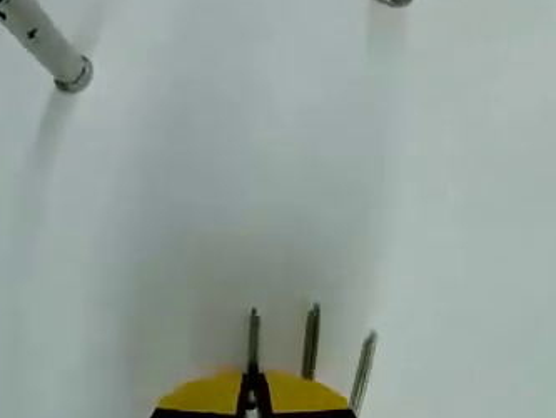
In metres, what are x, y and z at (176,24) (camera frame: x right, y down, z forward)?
(-0.042, -0.081, 0.135)

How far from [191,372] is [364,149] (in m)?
0.106

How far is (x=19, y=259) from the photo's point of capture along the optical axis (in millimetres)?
115

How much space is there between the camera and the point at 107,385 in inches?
4.42

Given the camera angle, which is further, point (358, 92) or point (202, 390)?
point (358, 92)

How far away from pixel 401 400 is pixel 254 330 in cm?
6.8

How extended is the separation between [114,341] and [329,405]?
0.268ft

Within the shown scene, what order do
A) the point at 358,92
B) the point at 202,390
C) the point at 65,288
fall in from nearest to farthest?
the point at 202,390
the point at 65,288
the point at 358,92

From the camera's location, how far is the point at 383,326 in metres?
0.126

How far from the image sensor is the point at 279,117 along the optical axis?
0.133m

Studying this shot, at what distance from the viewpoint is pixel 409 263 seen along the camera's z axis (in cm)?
13.0

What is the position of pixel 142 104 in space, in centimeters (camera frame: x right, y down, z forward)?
(-5.3, -4.2, 12.9)

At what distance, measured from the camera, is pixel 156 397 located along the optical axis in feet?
0.373

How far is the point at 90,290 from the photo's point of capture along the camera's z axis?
0.117 m

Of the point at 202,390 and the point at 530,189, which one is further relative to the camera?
the point at 530,189

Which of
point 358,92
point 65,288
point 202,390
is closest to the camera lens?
point 202,390

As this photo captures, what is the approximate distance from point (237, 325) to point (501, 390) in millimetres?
130

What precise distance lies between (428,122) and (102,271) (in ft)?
0.473

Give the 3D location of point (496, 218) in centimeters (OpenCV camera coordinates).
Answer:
(9.8, 0.3, 13.7)

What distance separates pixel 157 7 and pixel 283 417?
16.5 centimetres

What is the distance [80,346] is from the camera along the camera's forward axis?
0.113m

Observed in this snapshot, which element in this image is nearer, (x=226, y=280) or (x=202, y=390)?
(x=202, y=390)

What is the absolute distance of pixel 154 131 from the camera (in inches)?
5.03
